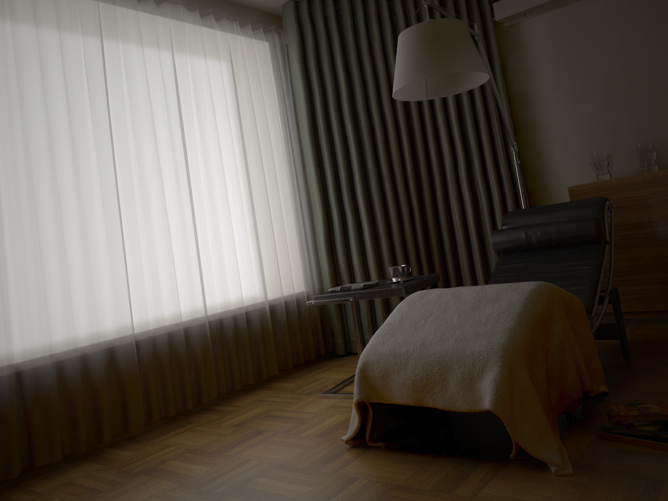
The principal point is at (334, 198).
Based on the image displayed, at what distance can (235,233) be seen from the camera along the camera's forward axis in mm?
3475

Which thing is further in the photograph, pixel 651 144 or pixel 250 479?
pixel 651 144

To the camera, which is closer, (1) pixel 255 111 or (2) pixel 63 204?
(2) pixel 63 204

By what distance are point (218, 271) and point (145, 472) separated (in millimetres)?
1235

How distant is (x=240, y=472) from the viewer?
6.93 feet

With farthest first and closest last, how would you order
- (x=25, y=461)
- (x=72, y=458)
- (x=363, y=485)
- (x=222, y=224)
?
(x=222, y=224), (x=72, y=458), (x=25, y=461), (x=363, y=485)

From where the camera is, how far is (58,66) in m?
2.77

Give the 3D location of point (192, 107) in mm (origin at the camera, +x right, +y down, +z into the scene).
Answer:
(-824, -530, 3345)

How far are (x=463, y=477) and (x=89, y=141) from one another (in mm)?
2239

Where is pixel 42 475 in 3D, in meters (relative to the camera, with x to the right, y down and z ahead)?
(-1.22, 1.16, 2.41)

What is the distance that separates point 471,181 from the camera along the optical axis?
13.5ft

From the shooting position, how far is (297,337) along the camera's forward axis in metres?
3.69

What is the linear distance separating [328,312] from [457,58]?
2093 millimetres

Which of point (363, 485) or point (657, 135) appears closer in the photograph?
point (363, 485)

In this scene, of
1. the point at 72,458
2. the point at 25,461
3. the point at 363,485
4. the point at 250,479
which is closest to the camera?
the point at 363,485

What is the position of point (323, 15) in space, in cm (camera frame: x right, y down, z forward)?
(-8, -128, 404)

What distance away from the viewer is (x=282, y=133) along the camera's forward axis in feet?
12.9

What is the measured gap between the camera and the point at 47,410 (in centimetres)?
245

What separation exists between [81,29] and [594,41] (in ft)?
10.7

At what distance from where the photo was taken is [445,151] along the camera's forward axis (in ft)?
13.5

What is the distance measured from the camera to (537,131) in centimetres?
423

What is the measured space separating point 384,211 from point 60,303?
7.00 ft

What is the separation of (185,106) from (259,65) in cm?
77
